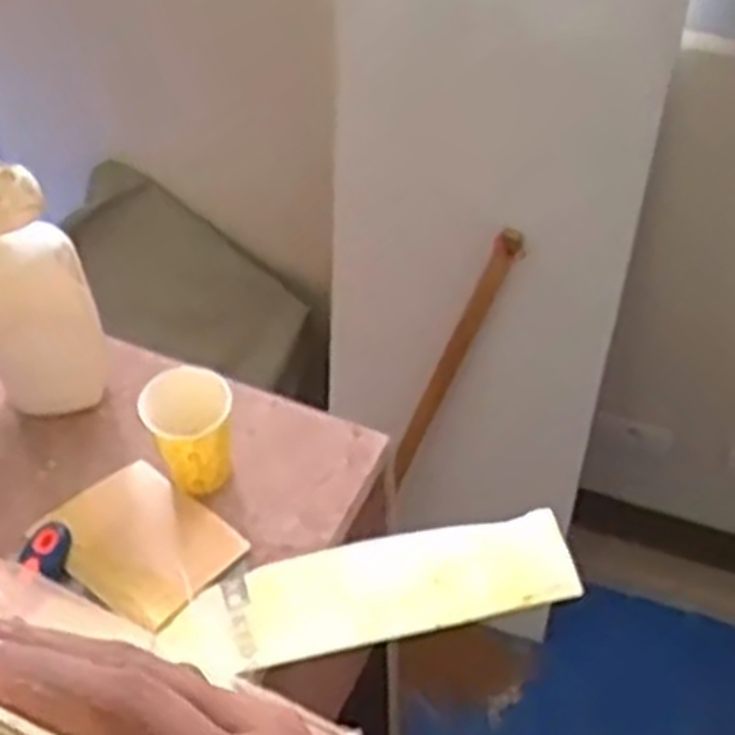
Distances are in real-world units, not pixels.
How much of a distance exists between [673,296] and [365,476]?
0.619 m

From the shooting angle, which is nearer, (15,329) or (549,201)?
(15,329)

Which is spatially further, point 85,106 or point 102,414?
point 85,106

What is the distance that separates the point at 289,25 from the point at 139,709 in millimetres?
1355

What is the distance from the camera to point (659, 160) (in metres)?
1.279

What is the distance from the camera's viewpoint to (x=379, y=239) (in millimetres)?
1425

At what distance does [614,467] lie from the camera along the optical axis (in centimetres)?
160.7

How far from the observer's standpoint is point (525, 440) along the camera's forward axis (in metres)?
1.518

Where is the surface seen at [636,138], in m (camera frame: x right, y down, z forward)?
(0.302, -0.257, 1.230)

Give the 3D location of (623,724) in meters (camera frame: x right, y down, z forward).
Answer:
(0.363, 0.507, 1.534)

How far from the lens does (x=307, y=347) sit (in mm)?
1590

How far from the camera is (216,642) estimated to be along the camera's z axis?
0.829m

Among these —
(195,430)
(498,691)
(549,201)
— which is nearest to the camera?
(195,430)

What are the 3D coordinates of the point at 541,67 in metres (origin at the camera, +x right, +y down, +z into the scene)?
(0.197, -0.338, 1.248)

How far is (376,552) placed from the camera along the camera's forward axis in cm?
88.6

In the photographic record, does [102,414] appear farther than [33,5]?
No

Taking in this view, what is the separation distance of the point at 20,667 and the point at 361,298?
1209 mm

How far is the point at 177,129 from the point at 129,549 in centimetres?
90.3

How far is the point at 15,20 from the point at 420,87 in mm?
612

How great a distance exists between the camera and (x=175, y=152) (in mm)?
1670

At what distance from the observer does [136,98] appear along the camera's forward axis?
1628 millimetres

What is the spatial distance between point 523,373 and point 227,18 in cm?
62.6

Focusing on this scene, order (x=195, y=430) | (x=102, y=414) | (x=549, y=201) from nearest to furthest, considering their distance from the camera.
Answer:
(x=195, y=430) < (x=102, y=414) < (x=549, y=201)
